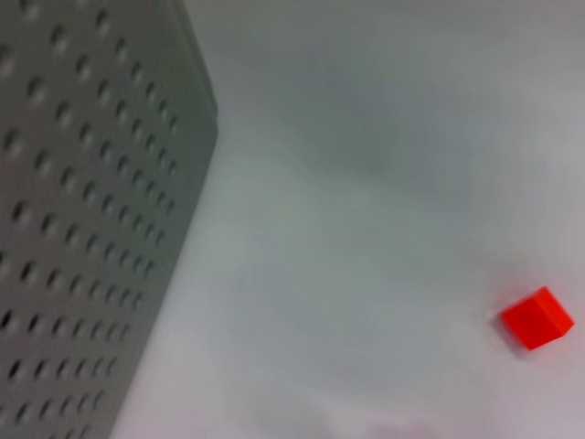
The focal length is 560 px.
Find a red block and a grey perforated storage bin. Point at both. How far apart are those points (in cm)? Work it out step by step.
Red block: pixel (537, 320), depth: about 18.3 cm
Grey perforated storage bin: pixel (108, 127), depth: about 12.4 cm
Difference in the image plane: about 13.2 cm
Depth difference = 18.3 - 12.4 = 5.9 cm
Total distance = sqrt(difference in the image plane^2 + depth difference^2) = sqrt(13.2^2 + 5.9^2) = 14.5 cm
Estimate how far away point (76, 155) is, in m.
0.115
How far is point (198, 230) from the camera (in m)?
0.211
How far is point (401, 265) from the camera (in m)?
0.202
